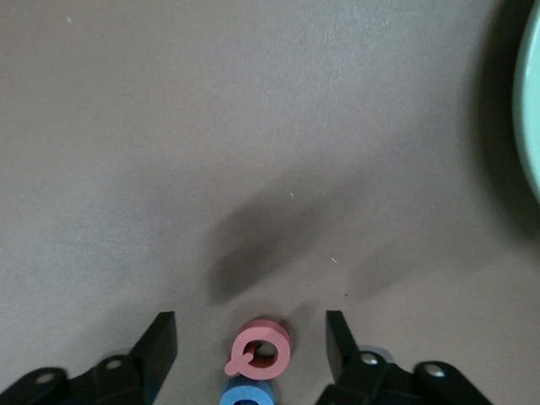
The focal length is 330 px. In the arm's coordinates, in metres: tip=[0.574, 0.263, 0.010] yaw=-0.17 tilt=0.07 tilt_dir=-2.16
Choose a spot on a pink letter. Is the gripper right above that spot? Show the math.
Pink letter: pixel (261, 346)
Spot straight below the gripper: (252, 307)
Error right in the image ~ 0.004 m
Error up in the image ~ -0.025 m
Image right, in the arm's axes = (cos(yaw), sin(yaw)) = (cos(-0.17), sin(-0.17)) = (0.986, -0.169)
Image up, in the arm's axes = (-sin(yaw), cos(yaw)) = (0.169, 0.986)
Move = error right * image right + error up * image up = 0.004 * (0.986, -0.169) + (-0.025) * (0.169, 0.986) = (0.000, -0.025) m
New position = tip + move = (0.574, 0.263) + (0.000, -0.025) = (0.574, 0.238) m
Length of the move = sqrt(0.000**2 + (-0.025)**2) = 0.025 m
Lined up (within 0.02 m)? 0.025 >= 0.02, so no
